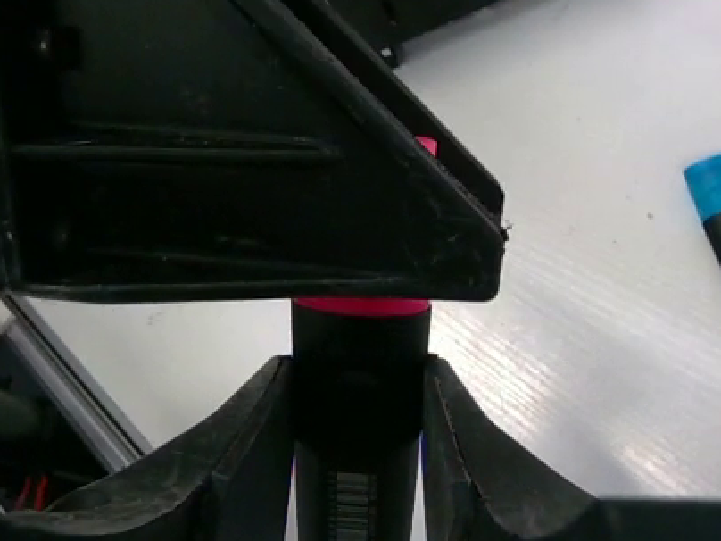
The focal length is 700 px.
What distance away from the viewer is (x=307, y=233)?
118 millimetres

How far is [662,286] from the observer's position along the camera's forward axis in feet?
1.144

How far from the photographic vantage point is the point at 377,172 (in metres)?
0.116

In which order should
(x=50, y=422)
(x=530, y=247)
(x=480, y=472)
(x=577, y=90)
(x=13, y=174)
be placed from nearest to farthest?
(x=480, y=472) < (x=13, y=174) < (x=530, y=247) < (x=577, y=90) < (x=50, y=422)

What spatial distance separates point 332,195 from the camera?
0.117 metres

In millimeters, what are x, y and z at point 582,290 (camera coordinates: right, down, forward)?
(117, 10, 366)

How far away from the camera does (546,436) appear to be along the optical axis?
342 millimetres

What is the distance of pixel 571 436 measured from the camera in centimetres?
33.7

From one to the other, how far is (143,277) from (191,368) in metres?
0.351

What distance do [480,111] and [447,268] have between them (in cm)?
34.2

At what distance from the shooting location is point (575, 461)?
33.2cm

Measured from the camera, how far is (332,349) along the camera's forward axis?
0.132m

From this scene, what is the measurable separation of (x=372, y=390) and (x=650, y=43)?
0.370 metres

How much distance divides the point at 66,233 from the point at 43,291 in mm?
10

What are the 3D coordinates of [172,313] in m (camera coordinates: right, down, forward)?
(-0.128, 0.029, 0.481)

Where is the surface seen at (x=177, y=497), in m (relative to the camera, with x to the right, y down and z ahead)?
(-0.020, 0.025, 0.078)

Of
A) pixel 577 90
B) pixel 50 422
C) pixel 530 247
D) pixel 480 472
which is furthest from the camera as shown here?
pixel 50 422

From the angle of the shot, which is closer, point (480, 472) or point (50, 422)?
point (480, 472)

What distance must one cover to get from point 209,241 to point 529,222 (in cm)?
30.3

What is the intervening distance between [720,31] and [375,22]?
0.205 metres

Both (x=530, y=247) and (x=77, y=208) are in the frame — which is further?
(x=530, y=247)

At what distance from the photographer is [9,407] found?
442 millimetres
